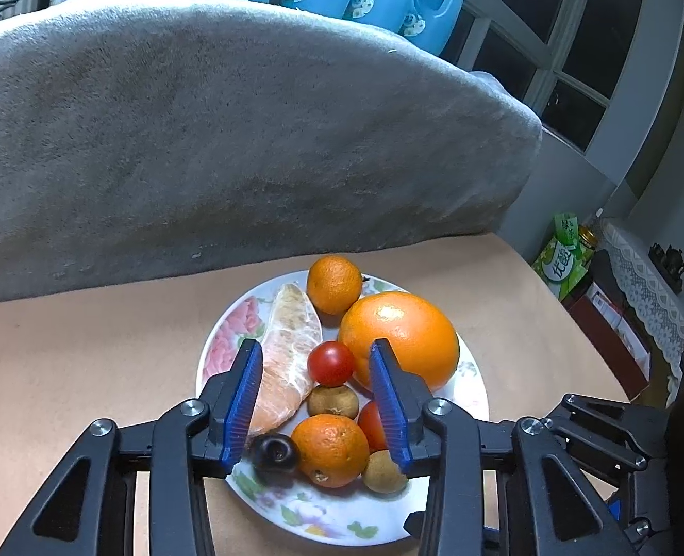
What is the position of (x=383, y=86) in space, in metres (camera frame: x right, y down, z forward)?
(0.029, -0.122, 0.176)

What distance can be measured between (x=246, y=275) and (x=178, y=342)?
7.8 centimetres

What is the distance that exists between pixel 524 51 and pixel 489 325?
1617mm

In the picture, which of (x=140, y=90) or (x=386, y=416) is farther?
(x=140, y=90)

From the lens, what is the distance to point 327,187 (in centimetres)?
22.1

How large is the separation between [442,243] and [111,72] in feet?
1.132

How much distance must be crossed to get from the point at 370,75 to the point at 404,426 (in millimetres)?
186

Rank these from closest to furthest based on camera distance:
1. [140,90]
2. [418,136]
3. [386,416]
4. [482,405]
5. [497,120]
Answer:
[386,416] → [140,90] → [482,405] → [418,136] → [497,120]

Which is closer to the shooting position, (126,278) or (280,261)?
(126,278)

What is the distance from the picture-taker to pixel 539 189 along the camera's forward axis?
430mm

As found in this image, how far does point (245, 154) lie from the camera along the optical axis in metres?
0.170

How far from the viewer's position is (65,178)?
4.56 inches

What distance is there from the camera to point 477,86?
214mm

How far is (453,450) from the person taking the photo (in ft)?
0.210

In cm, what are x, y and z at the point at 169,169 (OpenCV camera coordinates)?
(-9.6, -6.0, 15.2)

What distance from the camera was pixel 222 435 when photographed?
2.78 inches

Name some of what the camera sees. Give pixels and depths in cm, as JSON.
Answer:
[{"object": "flowered plate", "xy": [348, 526], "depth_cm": 11.7}, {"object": "peeled citrus segment", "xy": [288, 361], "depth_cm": 17.0}, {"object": "grey blanket-covered backrest", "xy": [218, 128], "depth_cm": 14.9}, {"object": "cherry tomato", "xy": [330, 363], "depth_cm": 16.1}]

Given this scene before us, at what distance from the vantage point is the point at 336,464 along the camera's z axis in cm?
12.9
